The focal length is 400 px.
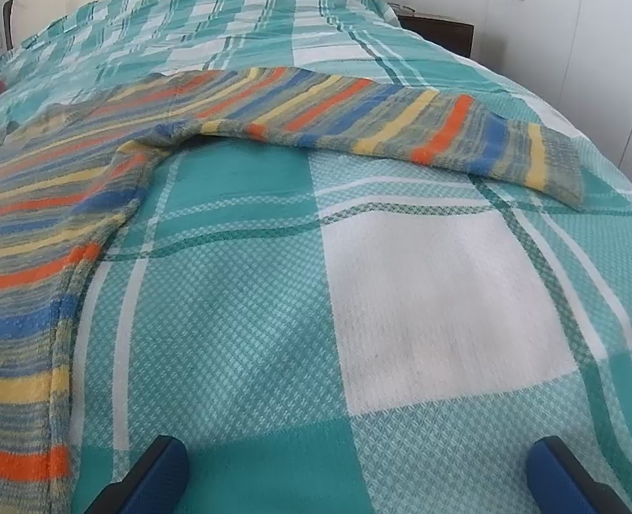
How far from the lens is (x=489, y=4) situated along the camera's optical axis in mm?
1483

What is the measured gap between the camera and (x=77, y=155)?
245 mm

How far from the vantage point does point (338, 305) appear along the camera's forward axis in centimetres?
12.5

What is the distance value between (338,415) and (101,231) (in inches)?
5.18

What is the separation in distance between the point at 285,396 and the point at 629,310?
13.1cm

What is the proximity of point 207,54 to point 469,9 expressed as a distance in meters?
1.673

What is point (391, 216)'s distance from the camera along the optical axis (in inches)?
6.20

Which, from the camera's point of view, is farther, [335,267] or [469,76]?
[469,76]

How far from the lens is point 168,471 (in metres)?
0.082

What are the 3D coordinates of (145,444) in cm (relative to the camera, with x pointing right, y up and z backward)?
(-4.9, -5.0, -9.5)

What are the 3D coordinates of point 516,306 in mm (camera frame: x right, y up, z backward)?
(67, -15, -121)

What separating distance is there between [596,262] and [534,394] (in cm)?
7.7

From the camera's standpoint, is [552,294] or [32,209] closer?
[552,294]

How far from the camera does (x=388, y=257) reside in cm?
14.0

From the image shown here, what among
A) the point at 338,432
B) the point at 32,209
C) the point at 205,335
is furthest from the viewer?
the point at 32,209

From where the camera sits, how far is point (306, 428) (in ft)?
0.311

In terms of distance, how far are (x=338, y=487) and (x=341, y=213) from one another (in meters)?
0.107

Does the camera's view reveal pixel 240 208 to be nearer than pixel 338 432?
No

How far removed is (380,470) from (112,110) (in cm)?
35.6

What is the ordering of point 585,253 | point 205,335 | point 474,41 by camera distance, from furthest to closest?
1. point 474,41
2. point 585,253
3. point 205,335

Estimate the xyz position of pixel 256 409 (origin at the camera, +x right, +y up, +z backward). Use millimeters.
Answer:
(-16, -40, -100)

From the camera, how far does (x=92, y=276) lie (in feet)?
0.466

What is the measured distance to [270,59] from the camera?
1.238 feet
